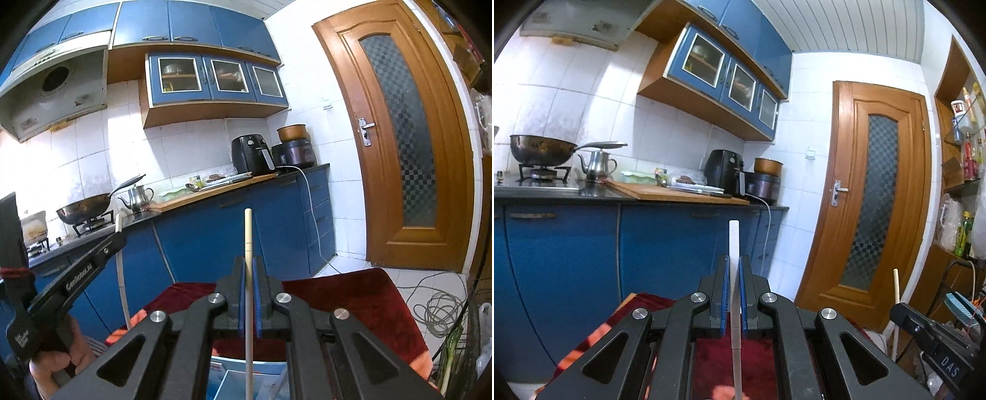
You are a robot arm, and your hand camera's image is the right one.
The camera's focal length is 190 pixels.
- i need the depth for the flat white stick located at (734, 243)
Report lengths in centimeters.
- Roughly 12.4cm from the viewpoint.
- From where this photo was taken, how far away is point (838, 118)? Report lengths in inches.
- Approximately 44.7in.
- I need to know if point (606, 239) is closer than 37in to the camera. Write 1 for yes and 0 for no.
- 1
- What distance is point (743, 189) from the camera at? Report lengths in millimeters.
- I'd say 1144mm.
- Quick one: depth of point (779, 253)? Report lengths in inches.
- Its depth is about 59.9in.
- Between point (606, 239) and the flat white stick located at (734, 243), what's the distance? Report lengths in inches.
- My estimate is 20.3in.
